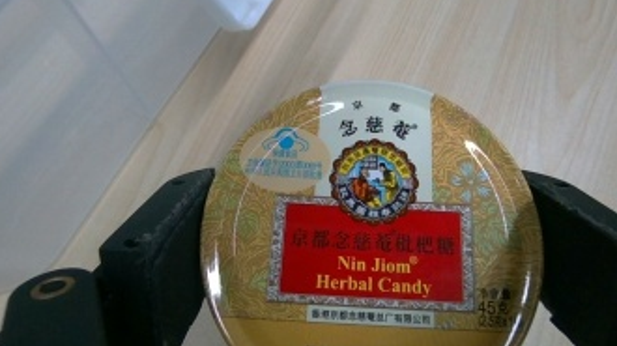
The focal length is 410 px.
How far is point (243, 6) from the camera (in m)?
0.138
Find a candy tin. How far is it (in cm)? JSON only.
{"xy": [373, 236], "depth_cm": 7.8}
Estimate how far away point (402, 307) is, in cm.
7.5
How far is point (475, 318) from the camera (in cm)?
7.4
